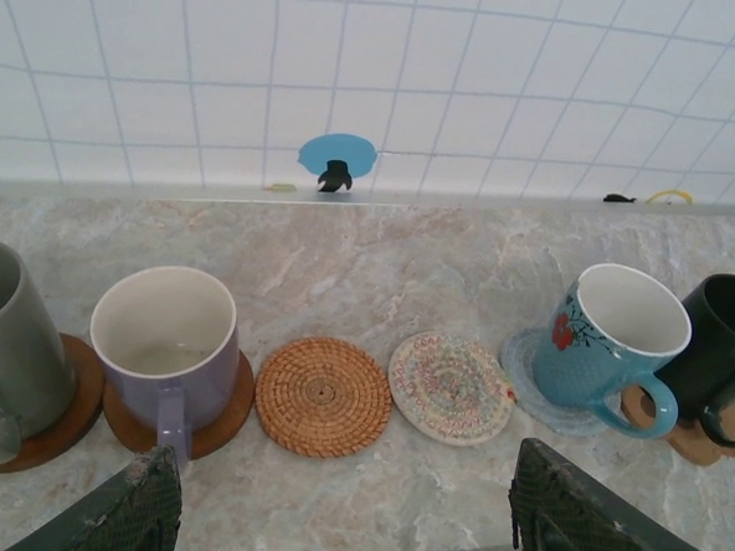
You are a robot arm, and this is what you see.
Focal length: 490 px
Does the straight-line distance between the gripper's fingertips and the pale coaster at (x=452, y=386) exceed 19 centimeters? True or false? true
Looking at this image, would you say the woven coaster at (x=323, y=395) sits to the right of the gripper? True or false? false
